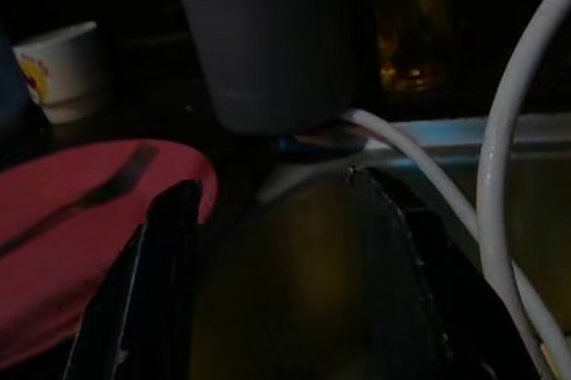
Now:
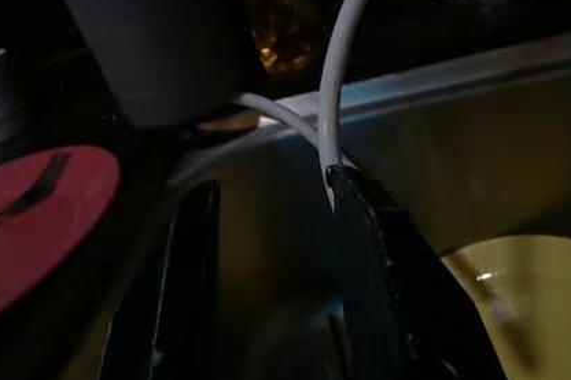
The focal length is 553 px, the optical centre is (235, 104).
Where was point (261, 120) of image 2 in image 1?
[369, 141]
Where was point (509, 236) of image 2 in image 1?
out of view
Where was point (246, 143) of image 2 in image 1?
[351, 166]
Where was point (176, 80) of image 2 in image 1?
[284, 83]
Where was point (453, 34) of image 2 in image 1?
out of view
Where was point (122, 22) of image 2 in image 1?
[236, 11]
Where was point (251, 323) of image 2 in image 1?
[325, 369]
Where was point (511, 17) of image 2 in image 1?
out of view
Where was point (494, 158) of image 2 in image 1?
out of view
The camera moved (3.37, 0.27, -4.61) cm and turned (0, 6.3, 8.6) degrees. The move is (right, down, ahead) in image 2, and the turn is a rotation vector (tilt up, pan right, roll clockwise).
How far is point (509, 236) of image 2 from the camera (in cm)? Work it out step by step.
In image 1: out of view, so can't triangulate
Depth ~ 39.9 cm
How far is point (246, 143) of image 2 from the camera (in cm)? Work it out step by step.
In image 1: (351, 166)
Lens distortion: small
Without the rotation = (351, 166) rotated by (0, -6.3, -8.6) degrees = (297, 152)
Shift in x = 297 - 246 = 51 px
Pixels from centre = 297 - 235 = 62 px
Depth = (focal length * move right - pixels from centre * move ahead) / shift = (553 * 3.37 - 62 * (-4.61)) / 51 = (1863.61 - (-285.82)) / 51 = 2149.43 / 51 = 42.1 cm
